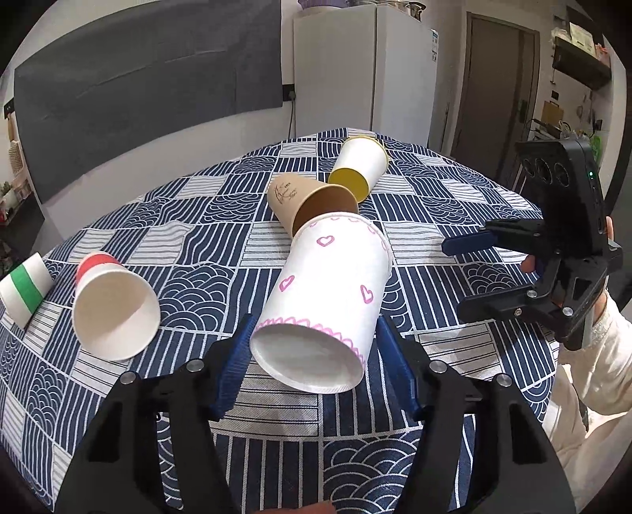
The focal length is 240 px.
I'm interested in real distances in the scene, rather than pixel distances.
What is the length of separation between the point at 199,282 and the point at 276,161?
29.5 cm

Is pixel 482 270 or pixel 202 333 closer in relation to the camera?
pixel 202 333

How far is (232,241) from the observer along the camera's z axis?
0.244 metres

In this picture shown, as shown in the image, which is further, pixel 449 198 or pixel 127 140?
pixel 127 140

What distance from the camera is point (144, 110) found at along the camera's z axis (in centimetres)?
58.7

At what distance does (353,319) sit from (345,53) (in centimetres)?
98.8

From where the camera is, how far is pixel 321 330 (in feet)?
0.304

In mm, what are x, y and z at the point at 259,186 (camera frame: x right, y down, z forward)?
(-81, -103, 338)

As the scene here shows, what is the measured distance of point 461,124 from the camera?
212.7 centimetres

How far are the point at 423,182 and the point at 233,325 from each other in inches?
14.03

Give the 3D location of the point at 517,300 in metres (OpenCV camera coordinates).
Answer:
(0.116, 0.024, 0.102)

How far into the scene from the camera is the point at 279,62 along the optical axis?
82.0 centimetres

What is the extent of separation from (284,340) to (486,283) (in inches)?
8.43

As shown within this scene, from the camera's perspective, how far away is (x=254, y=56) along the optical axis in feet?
2.406

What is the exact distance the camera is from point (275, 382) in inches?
5.55

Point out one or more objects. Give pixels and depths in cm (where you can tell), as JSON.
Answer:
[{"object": "counter", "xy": [414, 454]}, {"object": "heart-print cup", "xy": [328, 300], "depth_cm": 10.3}, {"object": "brown cup", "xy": [311, 201]}]

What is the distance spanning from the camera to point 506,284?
0.198 meters

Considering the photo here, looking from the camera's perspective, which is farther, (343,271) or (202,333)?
(202,333)
